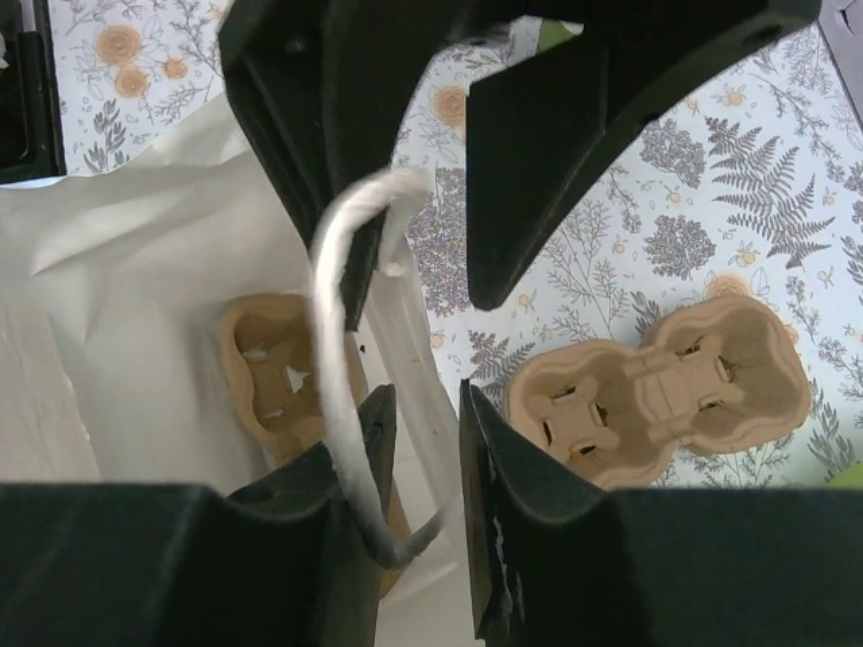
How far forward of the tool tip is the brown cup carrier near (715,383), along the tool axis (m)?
Close to 0.151 m.

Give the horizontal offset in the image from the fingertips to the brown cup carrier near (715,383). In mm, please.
221 mm to the right, roughly.

